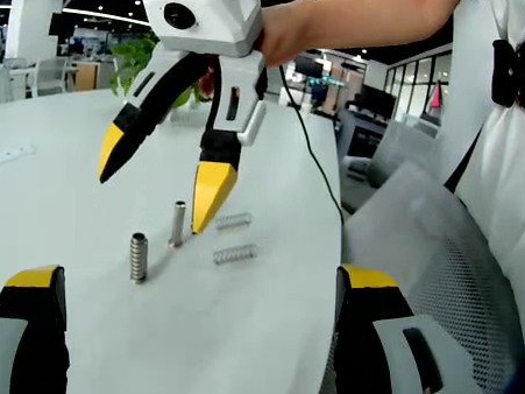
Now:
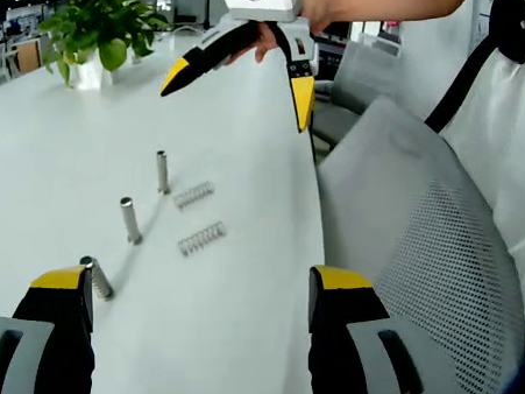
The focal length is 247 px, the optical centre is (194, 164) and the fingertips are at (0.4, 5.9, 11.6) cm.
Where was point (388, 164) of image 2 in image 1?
[405, 222]
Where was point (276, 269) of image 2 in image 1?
[297, 292]
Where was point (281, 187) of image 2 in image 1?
[309, 231]
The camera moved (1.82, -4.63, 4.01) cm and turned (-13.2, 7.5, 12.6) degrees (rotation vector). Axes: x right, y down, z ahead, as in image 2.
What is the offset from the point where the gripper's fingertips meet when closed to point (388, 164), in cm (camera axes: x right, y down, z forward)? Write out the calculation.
In image 1: (405, 222)
Lens distortion: large, but it mostly cancels out here
Corrected for the turn = (405, 222) rotated by (13.2, -7.5, -12.6) degrees = (354, 123)
Shift in y = 123 - 164 = -41 px
Pixels from centre = 123 - 164 = -41 px
Depth = (focal length * move down - pixels from centre * move ahead) / shift = (247 * (-4.63) - (-41) * 4.01) / (-41) = (-1143.61 - (-164.41)) / (-41) = -979.2 / (-41) = 23.9 cm
Right of the camera: about 24.3 cm
Down from the camera: about 0.1 cm
Offset = (right, down, depth) - fingertips = (24.3, 0.1, 23.9) - (0.4, 5.9, 11.6) = (23.9, -5.8, 12.3) cm
Would closing now pinch that exact spot? no
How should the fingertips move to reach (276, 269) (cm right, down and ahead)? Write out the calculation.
In image 1: (297, 292)
Lens distortion: too large to triangulate
Estimated depth: about 22.2 cm
Right of the camera: about 8.3 cm
Down from the camera: about 10.6 cm
Offset = (right, down, depth) - fingertips = (8.3, 10.6, 22.2) - (0.4, 5.9, 11.6) = (7.9, 4.7, 10.6) cm
Would closing now pinch that exact spot? no
